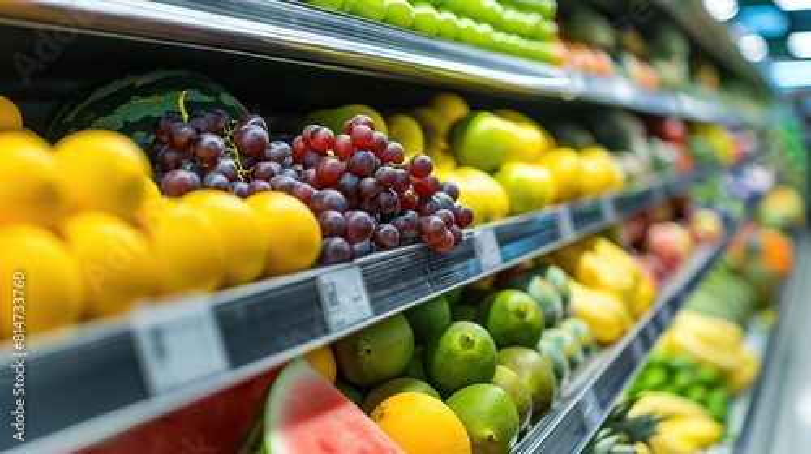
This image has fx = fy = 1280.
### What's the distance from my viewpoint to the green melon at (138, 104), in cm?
The green melon at (138, 104) sits about 114.2cm away.

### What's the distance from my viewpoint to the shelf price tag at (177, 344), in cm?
The shelf price tag at (177, 344) sits about 81.8cm away.

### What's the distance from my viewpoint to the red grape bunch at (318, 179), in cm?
The red grape bunch at (318, 179) sits about 107.5cm away.

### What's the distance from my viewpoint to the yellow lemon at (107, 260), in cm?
The yellow lemon at (107, 260) sits about 82.0cm away.

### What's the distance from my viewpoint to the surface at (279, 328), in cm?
The surface at (279, 328) sits about 90.4cm away.

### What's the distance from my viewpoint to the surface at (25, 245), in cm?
The surface at (25, 245) sits about 79.2cm away.

